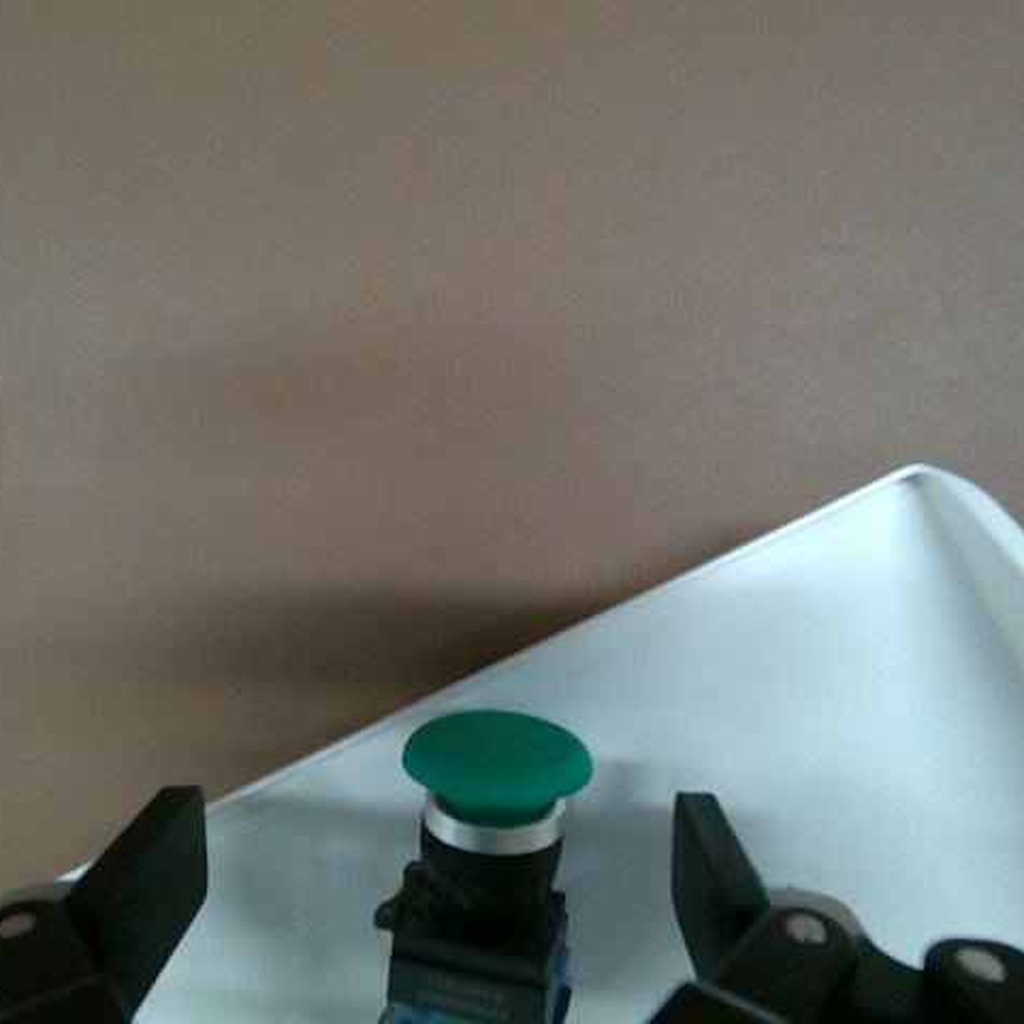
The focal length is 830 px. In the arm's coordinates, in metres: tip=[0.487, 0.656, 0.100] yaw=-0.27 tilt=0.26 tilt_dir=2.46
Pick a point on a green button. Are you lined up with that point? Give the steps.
Green button: pixel (500, 766)
Spot straight below the gripper: (447, 815)
Offset right in the picture ≈ 0.009 m
Offset up in the picture ≈ 0.009 m
Picture right, in the arm's axes = (cos(yaw), sin(yaw)) = (cos(-0.27), sin(-0.27)) = (0.964, -0.267)
Picture up, in the arm's axes = (-sin(yaw), cos(yaw)) = (0.267, 0.964)
Move = offset right * picture right + offset up * picture up = 0.009 * (0.964, -0.267) + 0.009 * (0.267, 0.964) = (0.011, 0.006) m
Target = tip + move = (0.487, 0.656) + (0.011, 0.006) = (0.498, 0.662) m
Length of the move = sqrt(0.011^2 + 0.006^2) = 0.013 m
Lined up (within 0.02 m)? 0.013 < 0.02, so yes
